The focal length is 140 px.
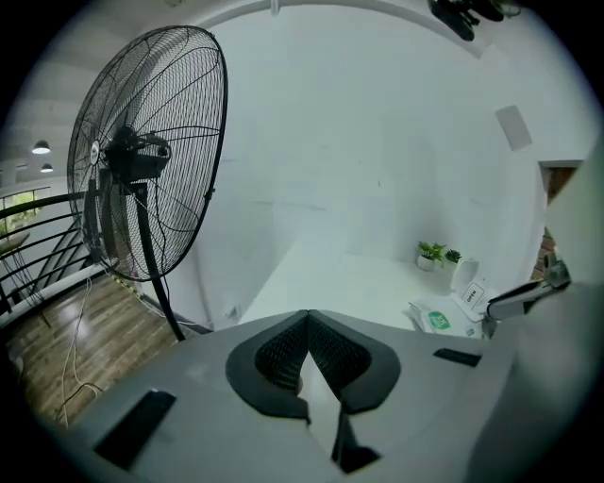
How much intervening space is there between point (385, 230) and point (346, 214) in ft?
0.481

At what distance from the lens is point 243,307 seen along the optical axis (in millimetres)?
616

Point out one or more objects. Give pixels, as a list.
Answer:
- black pedestal fan (147,155)

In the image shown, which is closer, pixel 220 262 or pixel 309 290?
pixel 309 290

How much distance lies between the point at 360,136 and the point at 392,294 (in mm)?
466

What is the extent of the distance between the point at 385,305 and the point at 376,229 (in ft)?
0.935

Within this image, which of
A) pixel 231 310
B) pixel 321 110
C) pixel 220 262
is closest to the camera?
pixel 321 110

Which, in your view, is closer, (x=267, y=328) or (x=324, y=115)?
(x=267, y=328)

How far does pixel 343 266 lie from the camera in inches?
14.83

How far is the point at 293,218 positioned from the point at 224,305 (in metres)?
0.565

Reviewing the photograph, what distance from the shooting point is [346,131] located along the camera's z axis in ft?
1.247

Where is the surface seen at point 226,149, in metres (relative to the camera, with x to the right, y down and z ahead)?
(-0.281, -0.341, 0.436)

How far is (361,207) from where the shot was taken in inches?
17.23

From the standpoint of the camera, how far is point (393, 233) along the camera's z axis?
0.444 meters

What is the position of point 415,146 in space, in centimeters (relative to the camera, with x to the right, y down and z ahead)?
(38.2, -32.4, 35.6)

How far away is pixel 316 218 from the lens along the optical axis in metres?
0.466

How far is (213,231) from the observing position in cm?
52.6

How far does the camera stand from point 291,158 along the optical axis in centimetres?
42.5
